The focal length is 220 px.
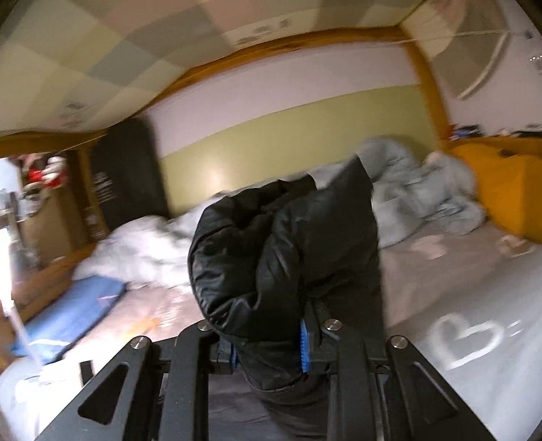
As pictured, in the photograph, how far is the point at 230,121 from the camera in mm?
981

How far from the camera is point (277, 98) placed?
0.94 m

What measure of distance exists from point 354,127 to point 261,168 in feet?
1.60

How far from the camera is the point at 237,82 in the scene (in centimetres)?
92.8

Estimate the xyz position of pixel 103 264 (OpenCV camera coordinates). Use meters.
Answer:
(-0.735, 0.191, 0.764)

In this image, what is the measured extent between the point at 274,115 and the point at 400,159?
60.1 cm

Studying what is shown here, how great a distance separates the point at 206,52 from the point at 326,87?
1.861 feet

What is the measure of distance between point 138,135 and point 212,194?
0.52 meters

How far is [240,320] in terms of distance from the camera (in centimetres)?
7.0

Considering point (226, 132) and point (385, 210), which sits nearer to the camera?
point (385, 210)

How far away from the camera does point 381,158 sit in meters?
0.79

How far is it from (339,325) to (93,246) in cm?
144.6

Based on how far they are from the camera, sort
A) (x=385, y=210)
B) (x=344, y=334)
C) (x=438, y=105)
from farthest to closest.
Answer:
(x=438, y=105), (x=385, y=210), (x=344, y=334)

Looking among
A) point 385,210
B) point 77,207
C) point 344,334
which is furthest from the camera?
point 77,207

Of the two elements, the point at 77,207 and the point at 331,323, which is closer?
the point at 331,323

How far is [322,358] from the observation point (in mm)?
60

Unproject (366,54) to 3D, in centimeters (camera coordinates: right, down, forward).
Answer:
(49.2, -84.6, 82.9)

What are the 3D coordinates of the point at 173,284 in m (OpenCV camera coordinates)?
(-0.363, 0.237, 0.752)

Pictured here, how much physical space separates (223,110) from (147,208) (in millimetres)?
642

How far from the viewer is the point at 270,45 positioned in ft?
2.68

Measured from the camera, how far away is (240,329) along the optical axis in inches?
2.76

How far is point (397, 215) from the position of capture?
1.991ft

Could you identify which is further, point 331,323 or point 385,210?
point 385,210
